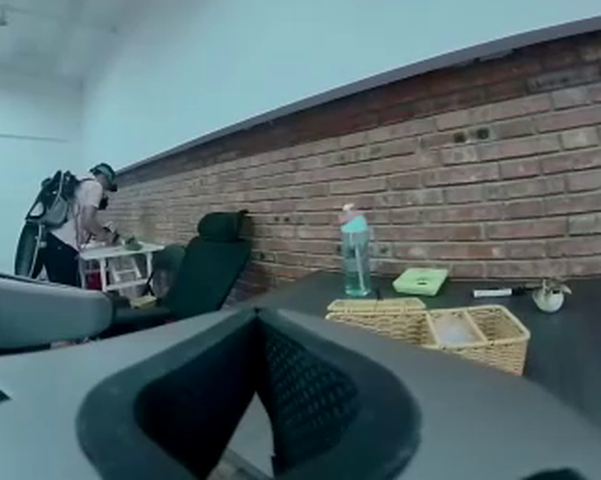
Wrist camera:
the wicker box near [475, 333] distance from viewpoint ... 40.1 centimeters
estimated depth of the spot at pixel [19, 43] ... 195.5 centimeters
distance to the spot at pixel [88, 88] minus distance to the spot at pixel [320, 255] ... 176.4 centimeters
